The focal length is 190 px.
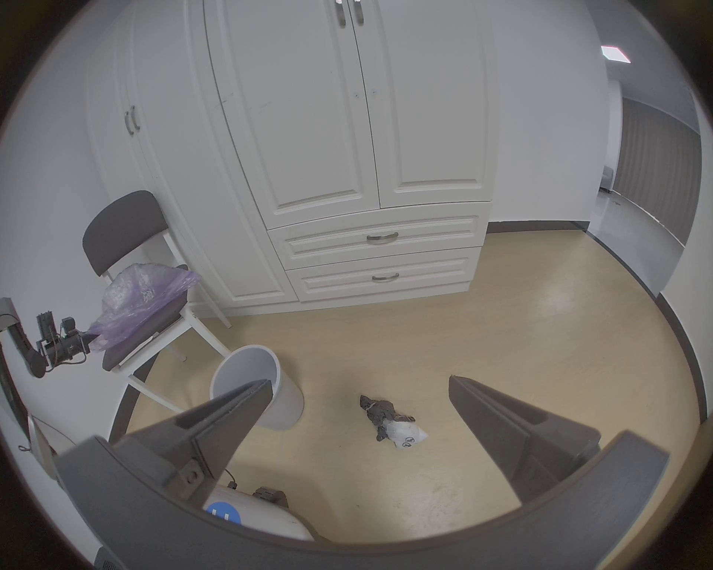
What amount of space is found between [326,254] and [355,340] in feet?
1.184

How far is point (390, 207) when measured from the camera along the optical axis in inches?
23.11

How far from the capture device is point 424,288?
32.72 inches

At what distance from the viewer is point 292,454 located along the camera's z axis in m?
0.464

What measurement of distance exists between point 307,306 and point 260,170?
0.615m

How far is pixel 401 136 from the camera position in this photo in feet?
1.456

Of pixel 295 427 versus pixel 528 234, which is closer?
pixel 295 427

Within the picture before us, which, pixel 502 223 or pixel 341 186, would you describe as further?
pixel 502 223

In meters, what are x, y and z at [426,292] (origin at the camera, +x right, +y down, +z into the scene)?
(0.320, 0.032, 0.848)

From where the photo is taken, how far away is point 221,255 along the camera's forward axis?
2.267 ft

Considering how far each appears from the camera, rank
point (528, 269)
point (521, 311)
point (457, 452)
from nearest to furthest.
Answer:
point (457, 452) → point (521, 311) → point (528, 269)

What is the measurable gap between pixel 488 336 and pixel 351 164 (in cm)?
78.9

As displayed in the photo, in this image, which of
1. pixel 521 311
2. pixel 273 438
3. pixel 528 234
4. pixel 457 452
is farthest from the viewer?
pixel 528 234

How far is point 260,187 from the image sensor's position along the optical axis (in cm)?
52.9

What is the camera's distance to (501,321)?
698mm

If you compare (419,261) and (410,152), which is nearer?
(410,152)

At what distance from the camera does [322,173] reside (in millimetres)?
515

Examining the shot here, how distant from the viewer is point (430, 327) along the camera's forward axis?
0.749 metres

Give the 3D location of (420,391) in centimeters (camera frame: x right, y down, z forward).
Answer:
(21.3, 34.9, 57.0)

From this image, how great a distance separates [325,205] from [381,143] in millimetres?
249

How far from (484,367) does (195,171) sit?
1.204 metres

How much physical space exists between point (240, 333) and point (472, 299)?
1.148 metres

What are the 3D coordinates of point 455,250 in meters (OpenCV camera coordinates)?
(0.381, -0.137, 0.689)
